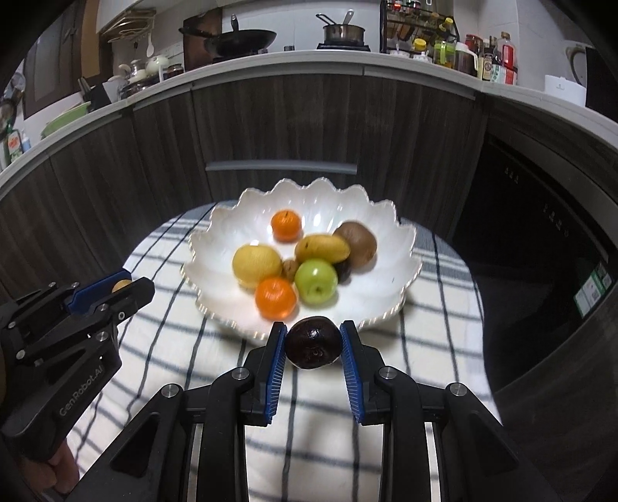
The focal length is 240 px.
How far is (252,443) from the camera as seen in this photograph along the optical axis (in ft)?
0.546

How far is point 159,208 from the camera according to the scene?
991mm

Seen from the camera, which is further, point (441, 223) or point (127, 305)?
point (441, 223)

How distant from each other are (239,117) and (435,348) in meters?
0.821

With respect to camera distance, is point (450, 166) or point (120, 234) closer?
point (450, 166)

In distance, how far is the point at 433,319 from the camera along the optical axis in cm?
25.9

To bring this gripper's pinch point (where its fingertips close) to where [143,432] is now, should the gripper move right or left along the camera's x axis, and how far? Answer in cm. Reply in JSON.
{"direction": "left", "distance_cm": 4.9}

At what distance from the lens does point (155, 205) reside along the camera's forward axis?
0.979 meters

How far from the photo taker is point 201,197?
0.914 meters

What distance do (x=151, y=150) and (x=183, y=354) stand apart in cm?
96.8

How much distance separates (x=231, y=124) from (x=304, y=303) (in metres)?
0.714

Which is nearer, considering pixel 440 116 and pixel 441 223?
pixel 440 116

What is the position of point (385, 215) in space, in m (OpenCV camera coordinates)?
(0.102, -0.071, 0.316)

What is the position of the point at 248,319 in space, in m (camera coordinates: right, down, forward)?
(-0.070, 0.059, 0.251)

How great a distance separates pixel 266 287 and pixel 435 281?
0.228 metres

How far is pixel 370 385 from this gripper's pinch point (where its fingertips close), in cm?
6.1

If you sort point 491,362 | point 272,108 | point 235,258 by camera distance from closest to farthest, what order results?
point 235,258 → point 491,362 → point 272,108

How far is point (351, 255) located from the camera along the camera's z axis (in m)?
0.288

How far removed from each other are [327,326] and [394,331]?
0.174 m

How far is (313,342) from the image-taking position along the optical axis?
104 millimetres

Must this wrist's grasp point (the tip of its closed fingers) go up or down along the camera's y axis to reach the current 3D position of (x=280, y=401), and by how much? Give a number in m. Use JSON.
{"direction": "down", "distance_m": 0.093}

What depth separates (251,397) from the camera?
0.067 metres

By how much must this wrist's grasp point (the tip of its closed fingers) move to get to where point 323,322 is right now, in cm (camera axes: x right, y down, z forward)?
(0.4, -1.0, -1.9)

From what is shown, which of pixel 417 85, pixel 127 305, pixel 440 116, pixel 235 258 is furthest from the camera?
pixel 440 116

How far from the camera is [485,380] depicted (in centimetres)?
19.4

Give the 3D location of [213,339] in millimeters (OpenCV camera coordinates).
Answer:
(-112, 84, 247)

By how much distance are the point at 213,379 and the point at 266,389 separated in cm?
18.3
